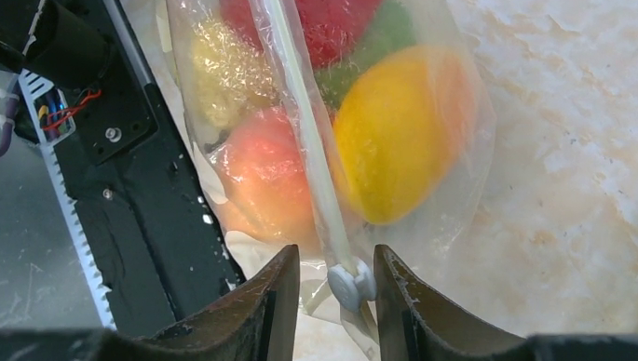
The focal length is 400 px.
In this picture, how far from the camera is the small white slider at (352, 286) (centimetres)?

The scene depth at the small white slider at (352, 286) is 13 cm.

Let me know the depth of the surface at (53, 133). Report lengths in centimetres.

Judging by eye, the surface at (53, 133) is 41 cm from the camera.

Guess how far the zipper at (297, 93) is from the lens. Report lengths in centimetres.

The zipper at (297, 93) is at a depth of 13 cm.

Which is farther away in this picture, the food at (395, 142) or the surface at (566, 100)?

In terms of distance to the camera, between the food at (395, 142) and the surface at (566, 100) the larger belongs to the surface at (566, 100).

